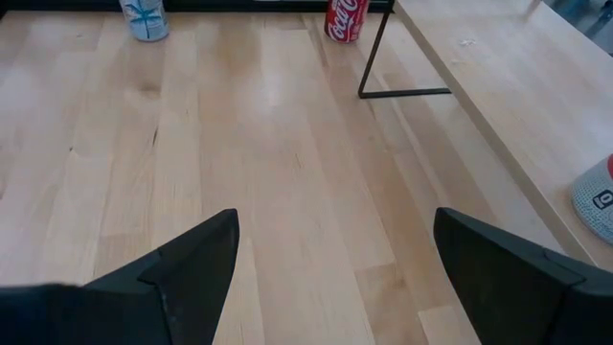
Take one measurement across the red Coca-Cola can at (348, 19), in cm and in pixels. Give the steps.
Real span ≈ 6.3 cm
Edges: (326, 16), (362, 22)
Span in pixels = sqrt((362 - 326)^2 + (22 - 16)^2) = 36 px
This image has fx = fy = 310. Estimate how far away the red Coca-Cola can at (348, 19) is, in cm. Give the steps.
Distance from the camera = focal length * real span / span in pixels = 310 * 6.3 / 36 = 54.2 cm
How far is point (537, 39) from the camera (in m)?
0.32
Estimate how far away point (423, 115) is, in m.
0.45
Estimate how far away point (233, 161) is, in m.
0.36
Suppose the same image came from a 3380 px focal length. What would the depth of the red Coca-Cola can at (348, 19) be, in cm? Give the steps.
Distance from the camera = focal length * real span / span in pixels = 3380 * 6.3 / 36 = 591.5 cm
